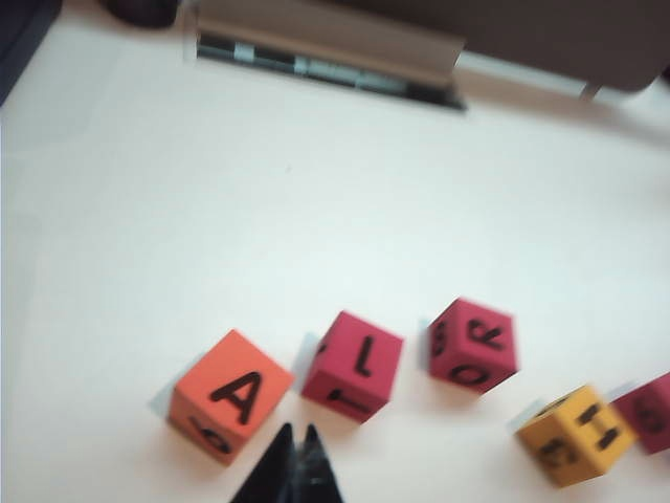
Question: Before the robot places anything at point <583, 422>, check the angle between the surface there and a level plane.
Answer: ~1 deg

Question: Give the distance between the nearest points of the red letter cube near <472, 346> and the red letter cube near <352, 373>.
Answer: ~4.6 centimetres

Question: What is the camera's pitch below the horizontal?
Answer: ~48 deg

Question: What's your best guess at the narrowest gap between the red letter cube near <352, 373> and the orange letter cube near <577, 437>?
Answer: ~11.8 centimetres

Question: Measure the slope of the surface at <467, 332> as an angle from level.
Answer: ~2 deg

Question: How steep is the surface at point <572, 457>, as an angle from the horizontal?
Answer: ~88 deg

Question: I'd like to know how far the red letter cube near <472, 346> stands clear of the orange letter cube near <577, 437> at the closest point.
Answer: ~3.2 centimetres

